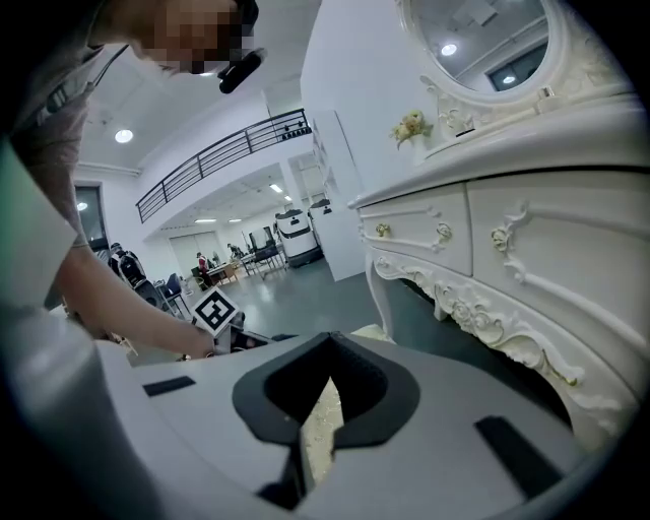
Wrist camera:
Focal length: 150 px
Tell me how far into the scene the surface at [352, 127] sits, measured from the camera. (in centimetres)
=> 116.7
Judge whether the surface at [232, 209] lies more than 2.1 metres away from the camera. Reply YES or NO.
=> YES
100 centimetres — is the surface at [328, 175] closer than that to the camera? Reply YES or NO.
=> NO
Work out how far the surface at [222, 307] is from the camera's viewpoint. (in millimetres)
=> 227
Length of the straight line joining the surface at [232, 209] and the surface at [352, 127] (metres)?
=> 5.018
